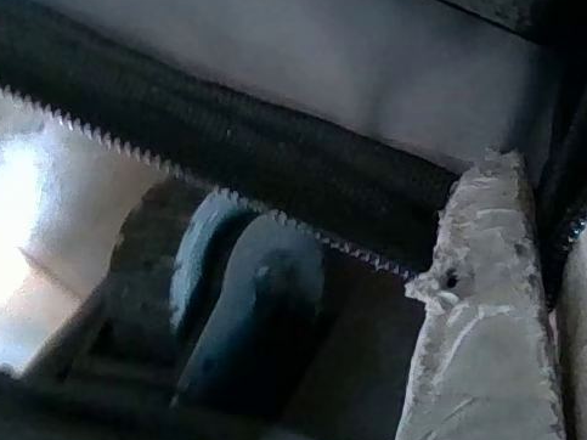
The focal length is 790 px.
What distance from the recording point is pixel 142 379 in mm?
417

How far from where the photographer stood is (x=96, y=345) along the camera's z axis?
0.45 metres

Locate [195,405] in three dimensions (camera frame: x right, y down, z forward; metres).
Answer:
(-0.046, 0.090, 0.398)

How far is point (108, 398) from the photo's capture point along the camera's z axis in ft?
1.33

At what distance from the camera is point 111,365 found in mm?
431

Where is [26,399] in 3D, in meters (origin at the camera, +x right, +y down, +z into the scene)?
(-0.131, 0.091, 0.430)

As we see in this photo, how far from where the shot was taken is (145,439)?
37.8 cm

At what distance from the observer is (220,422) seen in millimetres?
367

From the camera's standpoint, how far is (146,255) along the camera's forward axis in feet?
1.49

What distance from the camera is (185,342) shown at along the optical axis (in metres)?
0.43

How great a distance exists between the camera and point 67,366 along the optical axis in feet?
1.47
